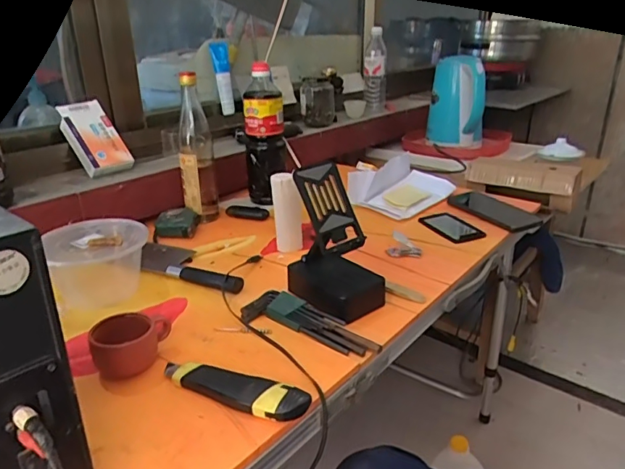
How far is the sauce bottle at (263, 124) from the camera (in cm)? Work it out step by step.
Opposite edges: (261, 60), (267, 205)
Actual size ≈ 28.1 cm
Apparent size = √((267 − 261)² + (205 − 60)²) = 145 px
Focal length ≈ 490 px
Distance from the camera = focal length × actual size ÷ apparent size = 490 × 28.1 ÷ 145 = 95.0 cm
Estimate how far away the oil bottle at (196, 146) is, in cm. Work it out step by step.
Opposite edges: (187, 70), (203, 220)
Actual size ≈ 26.5 cm
Apparent size = √((203 − 187)² + (220 − 70)²) = 151 px
Distance from the camera = focal length × actual size ÷ apparent size = 490 × 26.5 ÷ 151 = 86.0 cm
